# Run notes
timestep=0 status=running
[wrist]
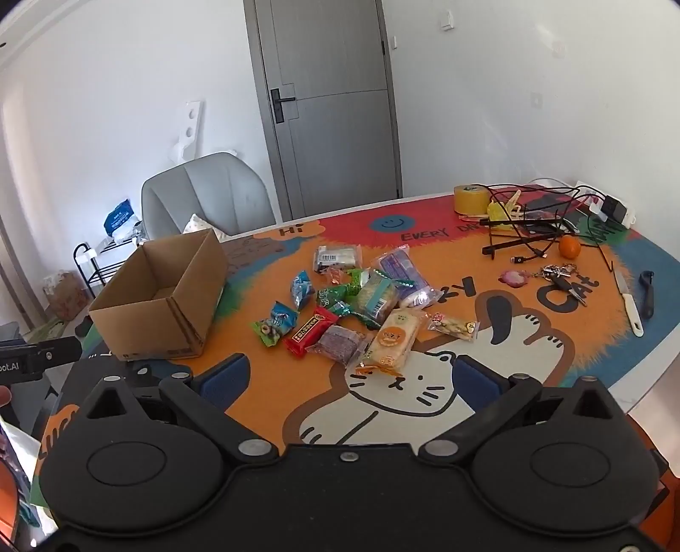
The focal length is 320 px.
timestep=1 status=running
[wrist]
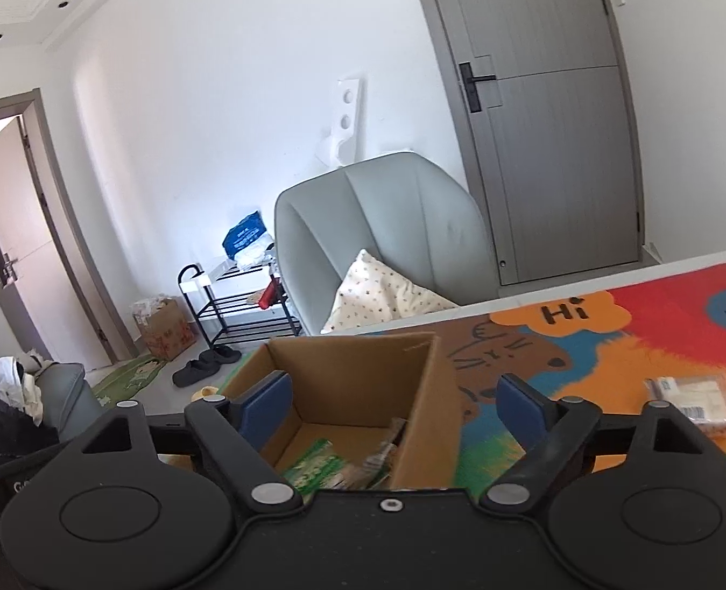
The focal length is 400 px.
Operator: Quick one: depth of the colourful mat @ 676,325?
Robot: 12.9 inches
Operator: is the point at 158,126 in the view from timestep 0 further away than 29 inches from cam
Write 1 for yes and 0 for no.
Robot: 1
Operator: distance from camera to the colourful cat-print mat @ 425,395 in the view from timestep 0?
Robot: 11.8 inches
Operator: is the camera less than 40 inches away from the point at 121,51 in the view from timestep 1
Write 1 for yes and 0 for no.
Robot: 0
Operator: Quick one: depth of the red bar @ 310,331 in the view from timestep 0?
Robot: 14.7 inches
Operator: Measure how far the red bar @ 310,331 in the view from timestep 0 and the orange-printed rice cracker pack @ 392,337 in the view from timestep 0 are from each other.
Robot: 3.9 inches
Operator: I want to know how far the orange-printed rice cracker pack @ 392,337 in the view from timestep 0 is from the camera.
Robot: 13.5 inches
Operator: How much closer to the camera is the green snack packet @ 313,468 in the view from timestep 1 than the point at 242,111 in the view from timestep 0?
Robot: 58.0 inches
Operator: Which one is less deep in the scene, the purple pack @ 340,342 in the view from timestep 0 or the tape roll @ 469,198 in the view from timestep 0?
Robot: The purple pack
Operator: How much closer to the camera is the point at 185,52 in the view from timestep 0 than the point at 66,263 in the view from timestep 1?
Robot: 32.1 inches
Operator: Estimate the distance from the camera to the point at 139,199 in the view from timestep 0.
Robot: 72.3 inches
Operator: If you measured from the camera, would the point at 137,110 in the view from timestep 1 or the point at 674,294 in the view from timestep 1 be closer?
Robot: The point at 674,294 in the view from timestep 1
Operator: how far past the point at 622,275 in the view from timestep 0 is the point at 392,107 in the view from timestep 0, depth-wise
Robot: 60.1 inches
